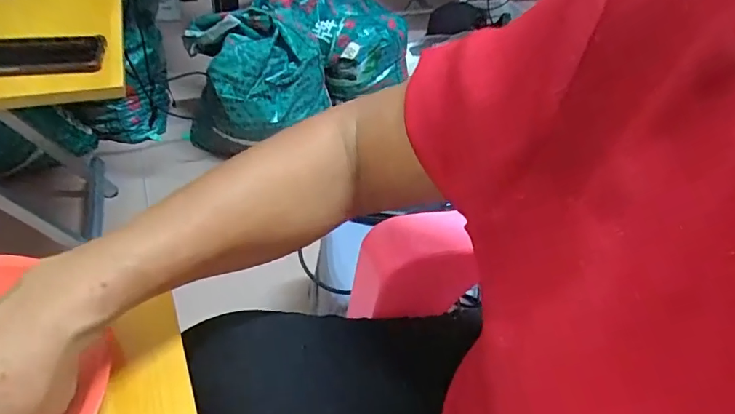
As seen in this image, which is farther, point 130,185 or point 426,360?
point 130,185

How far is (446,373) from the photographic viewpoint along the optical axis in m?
0.394

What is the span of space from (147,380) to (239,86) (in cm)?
80.7

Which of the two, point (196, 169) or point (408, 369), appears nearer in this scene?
point (408, 369)

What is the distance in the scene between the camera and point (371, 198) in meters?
0.363

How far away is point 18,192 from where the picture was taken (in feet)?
2.935

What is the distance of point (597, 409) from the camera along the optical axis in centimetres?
20.8

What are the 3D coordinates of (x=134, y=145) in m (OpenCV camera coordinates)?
(-0.565, -0.150, 1.138)

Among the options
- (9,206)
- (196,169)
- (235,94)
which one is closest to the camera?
(9,206)

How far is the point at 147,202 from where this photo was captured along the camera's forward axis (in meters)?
1.060

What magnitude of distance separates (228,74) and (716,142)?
0.948m

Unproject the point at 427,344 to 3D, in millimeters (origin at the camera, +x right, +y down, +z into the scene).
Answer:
(48, 113, 402)

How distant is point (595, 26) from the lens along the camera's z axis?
0.200 meters

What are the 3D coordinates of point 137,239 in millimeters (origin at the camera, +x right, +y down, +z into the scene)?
(-121, 17, 246)

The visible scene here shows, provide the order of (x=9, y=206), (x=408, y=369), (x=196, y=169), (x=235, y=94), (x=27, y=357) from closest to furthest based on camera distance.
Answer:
1. (x=27, y=357)
2. (x=408, y=369)
3. (x=9, y=206)
4. (x=235, y=94)
5. (x=196, y=169)

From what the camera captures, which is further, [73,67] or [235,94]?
[235,94]

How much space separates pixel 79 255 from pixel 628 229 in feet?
0.819

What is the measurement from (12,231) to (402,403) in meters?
0.702

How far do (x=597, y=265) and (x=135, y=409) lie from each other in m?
0.258

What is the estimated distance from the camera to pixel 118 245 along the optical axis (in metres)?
0.240

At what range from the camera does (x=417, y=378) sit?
0.389m

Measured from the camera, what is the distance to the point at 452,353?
40.0 cm

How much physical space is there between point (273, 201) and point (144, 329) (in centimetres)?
12.7
